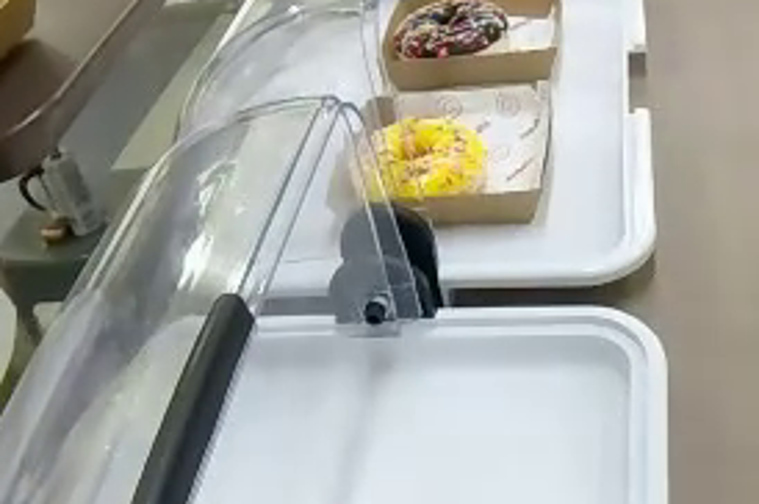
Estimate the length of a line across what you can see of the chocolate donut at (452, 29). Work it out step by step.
Physical size ≈ 8.9 cm
Edges: (396, 33), (506, 21)
Apparent size = √((506 − 396)² + (33 − 21)²) = 111 px
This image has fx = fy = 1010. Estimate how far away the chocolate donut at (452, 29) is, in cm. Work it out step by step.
Depth = focal length × physical size / apparent size = 1010 × 8.9 / 111 = 81.0 cm
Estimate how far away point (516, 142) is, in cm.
68.7
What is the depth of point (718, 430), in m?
0.512
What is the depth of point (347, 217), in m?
0.511
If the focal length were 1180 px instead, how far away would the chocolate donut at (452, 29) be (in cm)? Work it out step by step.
Depth = focal length × physical size / apparent size = 1180 × 8.9 / 111 = 94.6 cm
